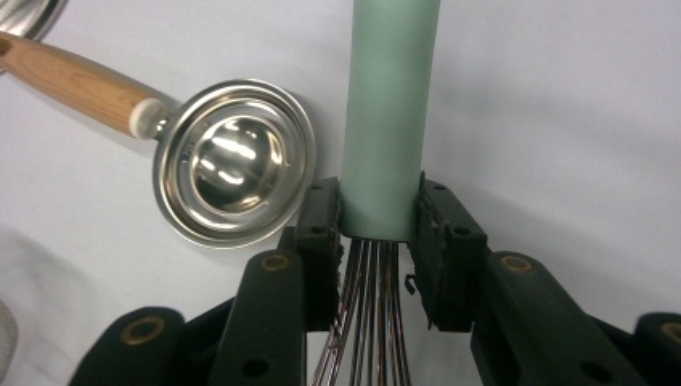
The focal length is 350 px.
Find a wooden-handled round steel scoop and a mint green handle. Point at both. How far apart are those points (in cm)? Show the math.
Wooden-handled round steel scoop: pixel (235, 150), depth: about 14.6 cm
Mint green handle: pixel (394, 23), depth: about 9.0 cm
Offset across the image: about 6.4 cm
Depth offset = 14.6 - 9.0 = 5.6 cm
Straight-line distance = sqrt(offset across the image^2 + depth offset^2) = sqrt(6.4^2 + 5.6^2) = 8.5 cm
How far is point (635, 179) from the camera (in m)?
0.131
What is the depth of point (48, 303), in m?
0.160
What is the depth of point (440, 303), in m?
0.077
